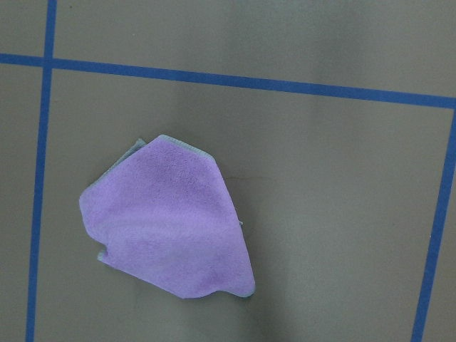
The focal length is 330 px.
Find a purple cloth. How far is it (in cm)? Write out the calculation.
Location: (160, 211)
Endpoints: (133, 151), (191, 297)
Span in the image = sqrt((191 - 133)^2 + (297 - 151)^2) = 157 px
Physical span: about 15.2 cm
Distance = focal length * physical span / span in the image = 330 * 15.2 / 157 = 31.9 cm
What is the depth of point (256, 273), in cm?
33.3
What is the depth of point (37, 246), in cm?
35.9
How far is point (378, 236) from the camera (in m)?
0.316
